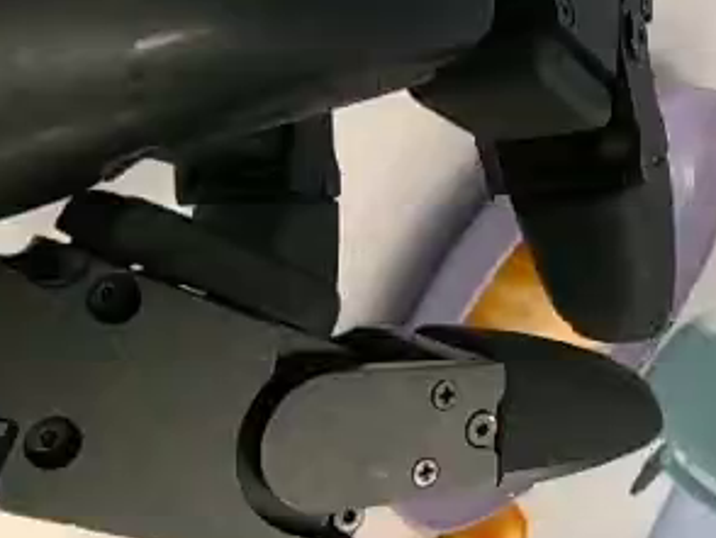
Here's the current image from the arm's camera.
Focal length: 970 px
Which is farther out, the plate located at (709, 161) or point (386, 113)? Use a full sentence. Comparing how far the plate located at (709, 161) and point (386, 113) are from the camera, the farther is the plate located at (709, 161).
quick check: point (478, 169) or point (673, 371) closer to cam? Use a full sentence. For point (478, 169) versus point (673, 371), closer to the camera is point (478, 169).
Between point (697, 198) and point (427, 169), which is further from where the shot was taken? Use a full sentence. Looking at point (427, 169) and point (697, 198), the one further back is point (697, 198).
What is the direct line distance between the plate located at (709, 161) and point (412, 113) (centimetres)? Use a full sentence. The estimated distance from point (412, 113) to the plate located at (709, 161) is 17.2 centimetres.
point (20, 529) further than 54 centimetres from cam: nope
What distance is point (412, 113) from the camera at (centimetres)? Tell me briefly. The distance from the camera to point (412, 113) is 26.6 centimetres.
